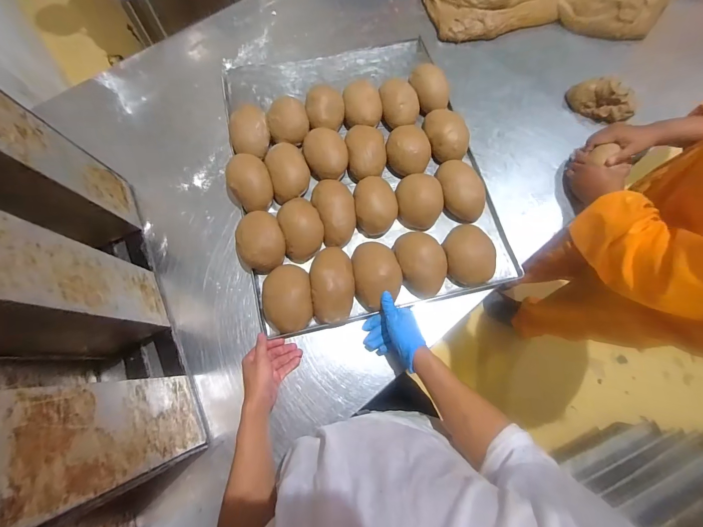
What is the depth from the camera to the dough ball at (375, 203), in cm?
73.8
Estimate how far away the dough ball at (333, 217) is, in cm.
72.7
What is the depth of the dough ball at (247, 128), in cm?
77.7
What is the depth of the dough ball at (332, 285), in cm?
67.8
